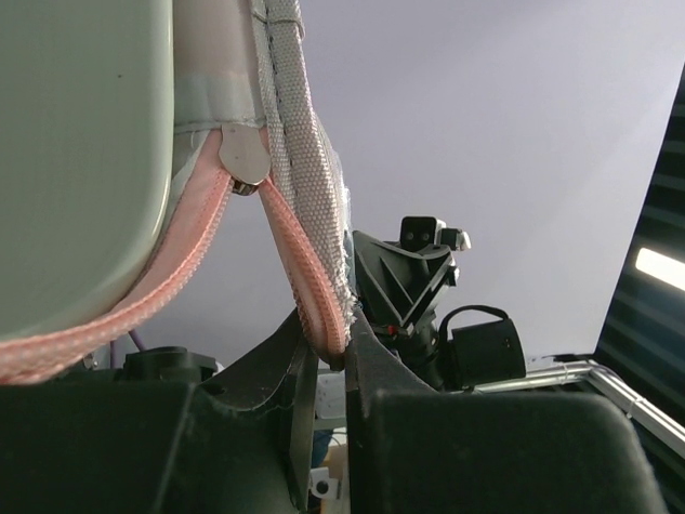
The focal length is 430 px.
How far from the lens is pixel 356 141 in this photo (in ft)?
2.197

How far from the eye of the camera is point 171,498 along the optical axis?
0.034 m

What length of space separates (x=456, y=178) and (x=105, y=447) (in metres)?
0.743

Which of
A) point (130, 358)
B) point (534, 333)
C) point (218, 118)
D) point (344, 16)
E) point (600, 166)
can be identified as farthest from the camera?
point (534, 333)

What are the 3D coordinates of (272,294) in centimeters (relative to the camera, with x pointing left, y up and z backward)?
(12.2, -6.6, -73.6)

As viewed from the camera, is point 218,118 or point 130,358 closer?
point 218,118

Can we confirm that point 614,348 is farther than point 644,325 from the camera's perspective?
Yes

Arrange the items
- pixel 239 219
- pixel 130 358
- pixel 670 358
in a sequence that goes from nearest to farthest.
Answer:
1. pixel 130 358
2. pixel 239 219
3. pixel 670 358

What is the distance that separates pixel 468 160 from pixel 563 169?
7.55 inches

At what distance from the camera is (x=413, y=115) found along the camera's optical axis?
2.201 ft

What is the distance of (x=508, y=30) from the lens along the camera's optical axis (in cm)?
64.7

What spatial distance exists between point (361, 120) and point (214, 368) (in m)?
0.429

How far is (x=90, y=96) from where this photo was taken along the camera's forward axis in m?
0.085

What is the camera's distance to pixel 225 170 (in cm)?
9.3

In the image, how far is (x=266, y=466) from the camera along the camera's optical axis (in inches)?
2.38

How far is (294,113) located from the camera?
0.331 feet

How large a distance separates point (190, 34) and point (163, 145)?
1.08 inches

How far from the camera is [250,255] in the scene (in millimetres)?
699

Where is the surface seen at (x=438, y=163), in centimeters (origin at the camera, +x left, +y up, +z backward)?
(-16.2, 15.6, -71.1)

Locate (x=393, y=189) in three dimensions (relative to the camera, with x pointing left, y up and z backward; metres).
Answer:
(-0.086, 0.112, -0.714)

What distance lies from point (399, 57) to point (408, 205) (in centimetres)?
23.1

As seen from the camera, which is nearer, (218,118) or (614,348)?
(218,118)

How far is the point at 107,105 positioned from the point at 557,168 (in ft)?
2.665
